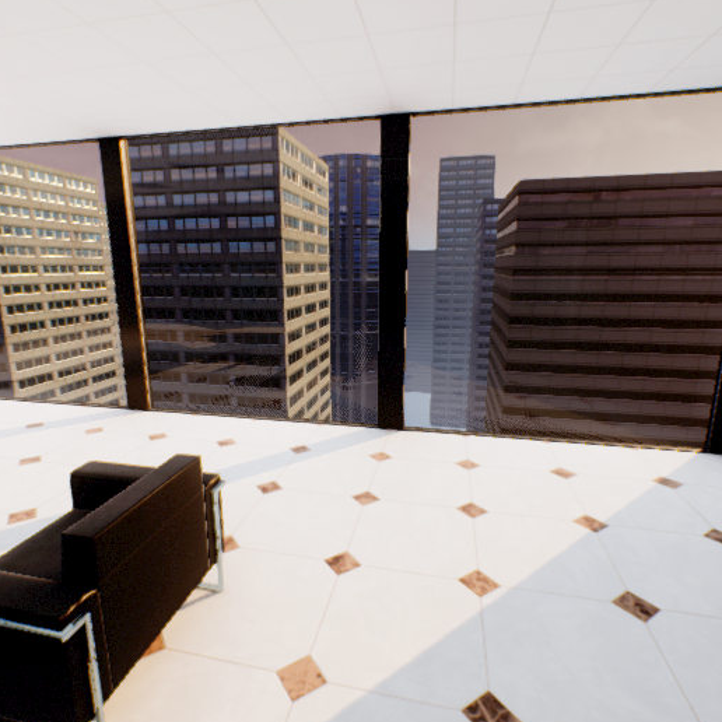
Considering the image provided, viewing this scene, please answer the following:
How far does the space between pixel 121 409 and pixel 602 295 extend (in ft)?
199

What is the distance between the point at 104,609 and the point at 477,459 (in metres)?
3.12

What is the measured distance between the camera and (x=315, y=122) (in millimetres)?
4223

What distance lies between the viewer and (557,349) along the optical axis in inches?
2289

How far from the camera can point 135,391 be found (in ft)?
16.9

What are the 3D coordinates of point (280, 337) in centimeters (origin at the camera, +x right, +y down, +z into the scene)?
(-1232, -343, 6688)

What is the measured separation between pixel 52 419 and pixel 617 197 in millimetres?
62038

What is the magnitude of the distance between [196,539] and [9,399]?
16.9ft

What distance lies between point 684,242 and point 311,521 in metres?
64.3

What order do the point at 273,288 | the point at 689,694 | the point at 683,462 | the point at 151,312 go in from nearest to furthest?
the point at 689,694 → the point at 683,462 → the point at 273,288 → the point at 151,312

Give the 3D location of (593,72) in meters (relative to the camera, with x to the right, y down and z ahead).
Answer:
(1.64, -2.05, 3.27)

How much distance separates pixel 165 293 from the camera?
6885cm

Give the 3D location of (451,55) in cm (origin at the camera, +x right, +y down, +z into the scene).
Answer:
(58, -199, 296)

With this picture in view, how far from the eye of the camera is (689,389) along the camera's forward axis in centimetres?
5635

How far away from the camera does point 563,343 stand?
2279 inches

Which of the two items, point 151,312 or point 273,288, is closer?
point 273,288

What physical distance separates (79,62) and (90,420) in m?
3.48

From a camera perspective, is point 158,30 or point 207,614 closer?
point 207,614

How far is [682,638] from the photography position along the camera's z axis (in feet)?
6.89

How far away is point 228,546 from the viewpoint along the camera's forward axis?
2.69m

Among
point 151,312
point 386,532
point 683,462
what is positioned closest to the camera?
point 386,532

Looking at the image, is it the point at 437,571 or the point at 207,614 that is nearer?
the point at 207,614

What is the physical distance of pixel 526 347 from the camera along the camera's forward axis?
58.8m
